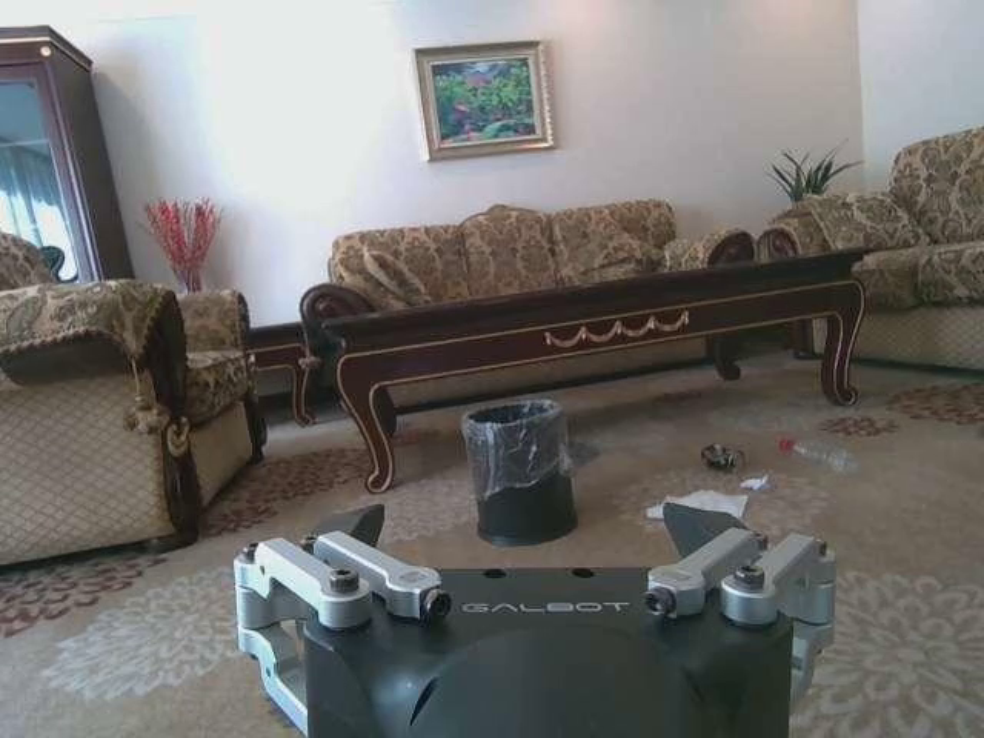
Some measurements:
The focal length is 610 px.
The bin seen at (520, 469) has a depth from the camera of 4ft.
